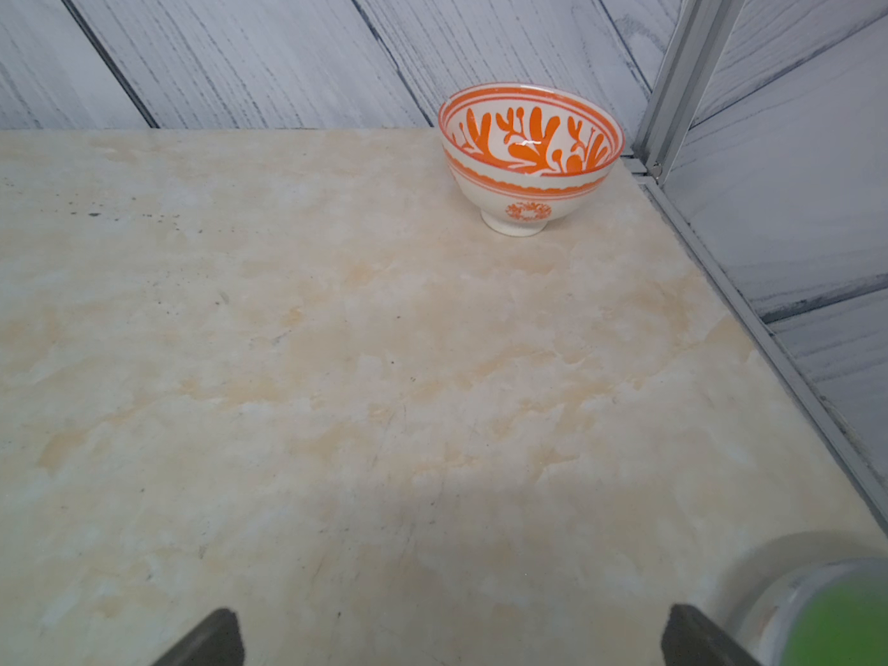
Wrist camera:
**With depth held fixed, what translation aligns the gripper with the orange-patterned bowl at [532, 142]?**
5.3 cm to the right, 8.2 cm up

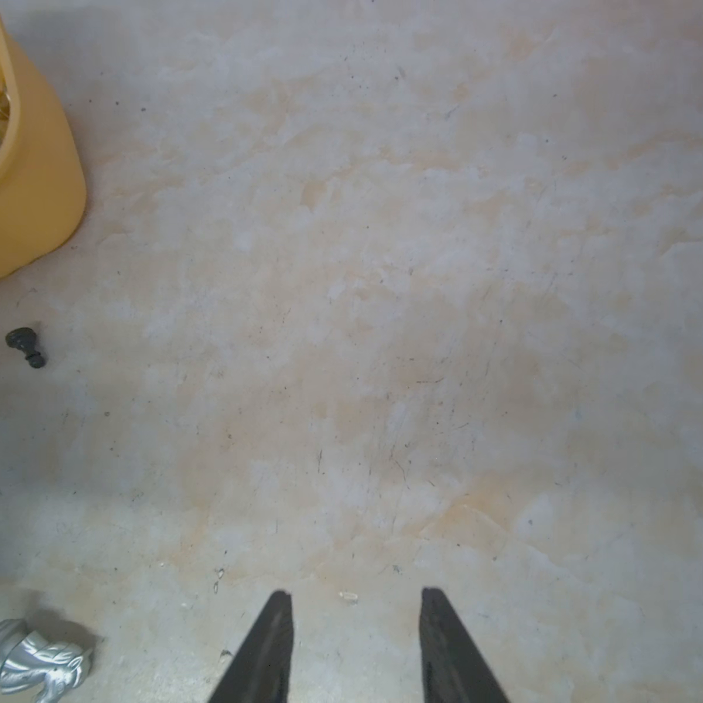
**With depth held fixed, what translation aligns the gripper with the silver knight at [26, 661]?**
16.8 cm to the left, 12.3 cm down

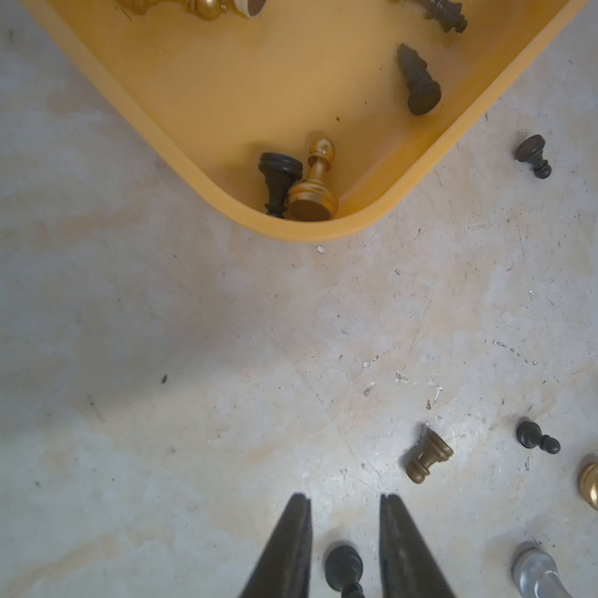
**With depth held fixed, what translation aligns the gripper with the black pawn?**
0.6 cm to the right, 10.5 cm down

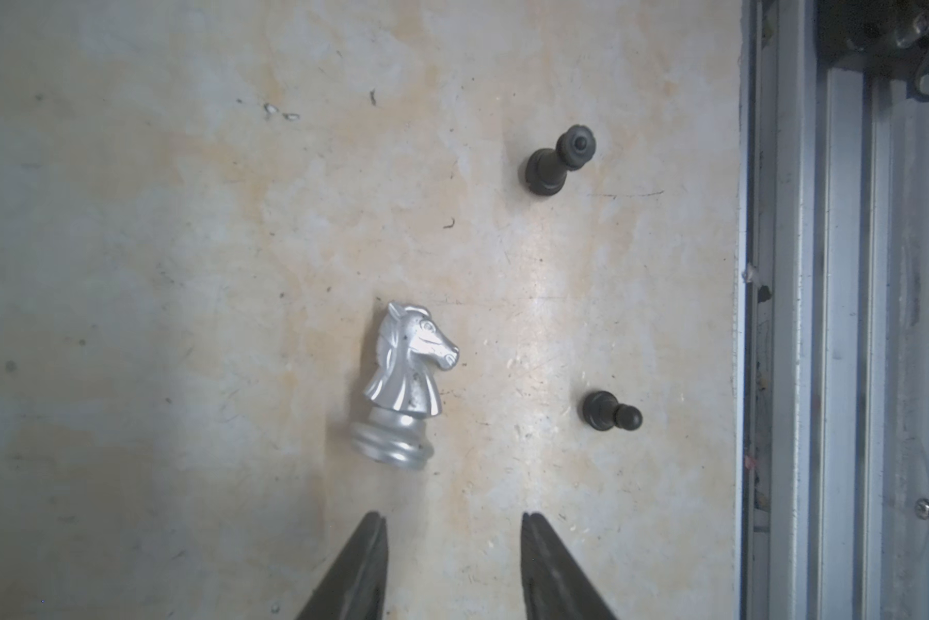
**With depth held fixed, what translation aligns the gripper with the silver knight at [404, 386]?**
1.2 cm to the left, 1.9 cm up

